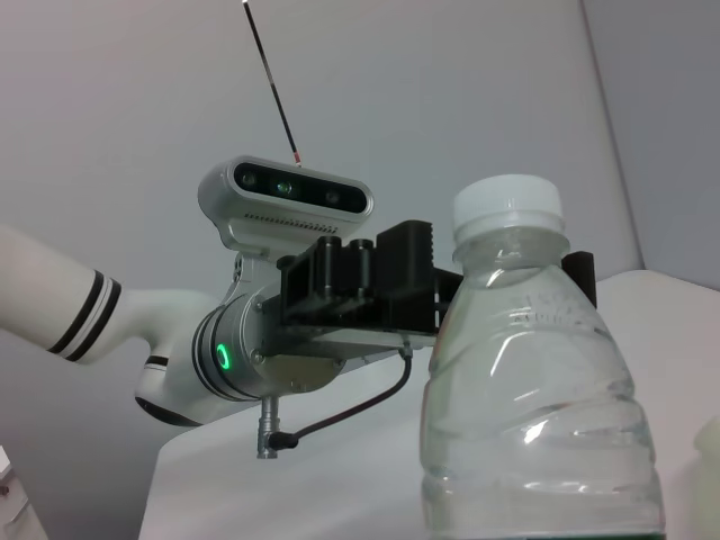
<question>I want to know how far the surface at <271, 182> is from the camera. (in inches) Round it. Write numbers in words.</question>
<answer>thirteen inches</answer>
<question>I want to know how far the surface at <631, 271> is from the camera. (in inches) Round it. Write numbers in words.</question>
<answer>thirty-three inches</answer>
<question>I want to know how far the surface at <682, 93> is from the camera. (in inches) Round it. Write numbers in words.</question>
<answer>twenty-six inches</answer>
